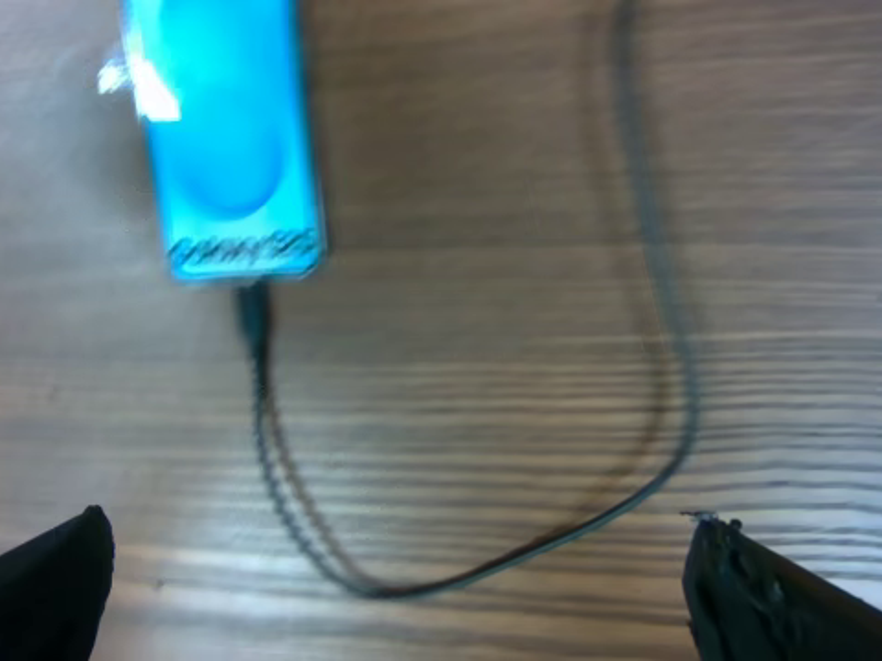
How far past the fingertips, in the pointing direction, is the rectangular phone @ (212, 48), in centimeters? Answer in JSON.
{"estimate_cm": 18.3}
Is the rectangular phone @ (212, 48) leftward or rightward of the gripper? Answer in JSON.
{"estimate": "left"}
